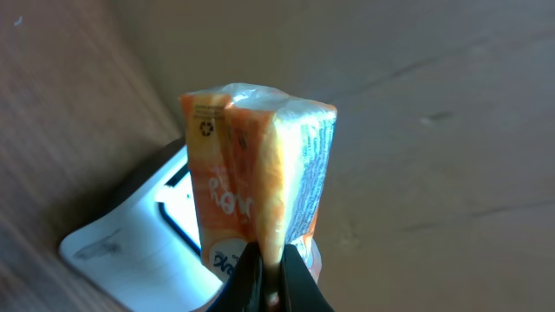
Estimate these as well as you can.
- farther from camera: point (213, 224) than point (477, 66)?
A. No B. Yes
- A
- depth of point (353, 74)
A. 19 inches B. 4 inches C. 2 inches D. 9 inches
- D
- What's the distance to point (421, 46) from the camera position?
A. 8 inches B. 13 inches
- A
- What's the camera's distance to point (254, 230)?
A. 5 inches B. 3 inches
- B
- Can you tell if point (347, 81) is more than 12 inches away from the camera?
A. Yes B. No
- B
